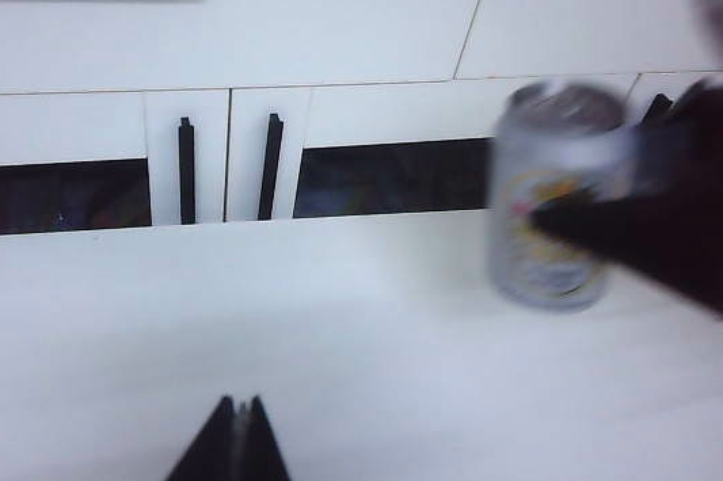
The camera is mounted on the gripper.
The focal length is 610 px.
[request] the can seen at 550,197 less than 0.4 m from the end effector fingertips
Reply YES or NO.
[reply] YES
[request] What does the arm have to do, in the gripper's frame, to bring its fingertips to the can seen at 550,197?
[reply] right 0.123 m / down 0.070 m / forward 0.182 m
